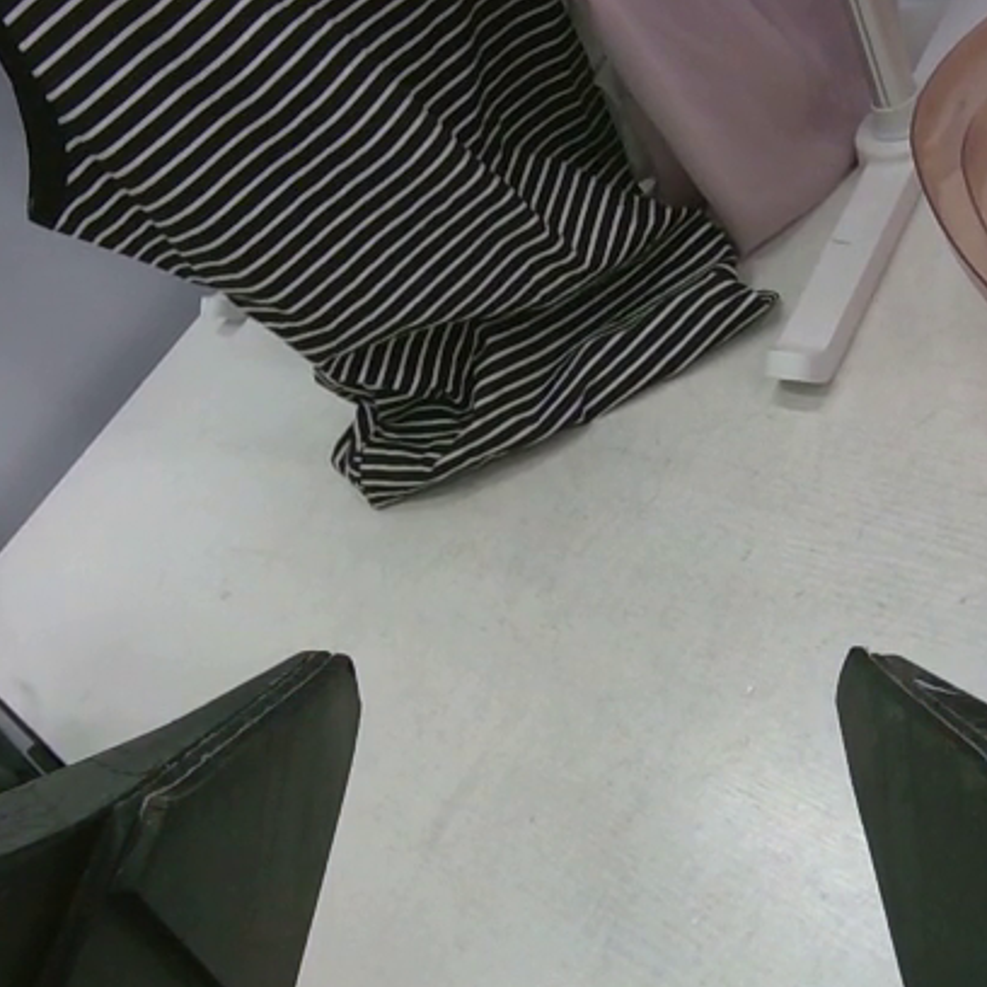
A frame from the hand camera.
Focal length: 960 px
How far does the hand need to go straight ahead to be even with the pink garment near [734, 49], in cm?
Approx. 42.0 centimeters

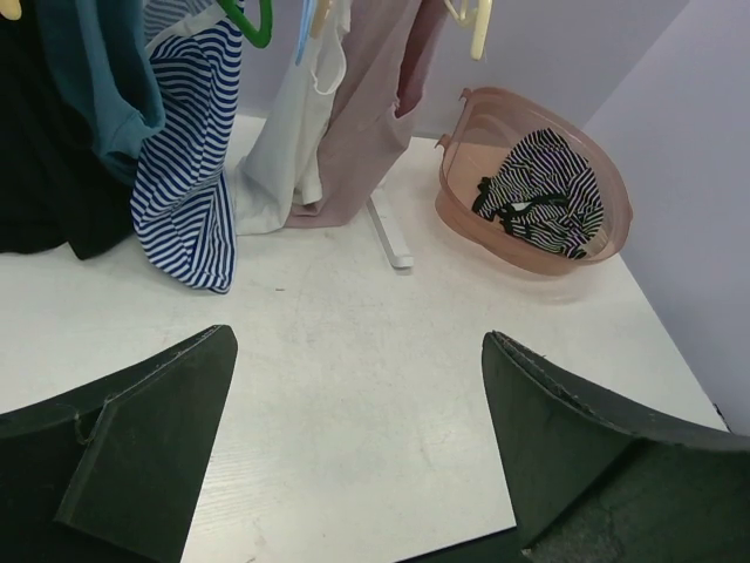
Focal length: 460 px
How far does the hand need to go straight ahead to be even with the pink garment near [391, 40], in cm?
Approx. 41.4 centimeters

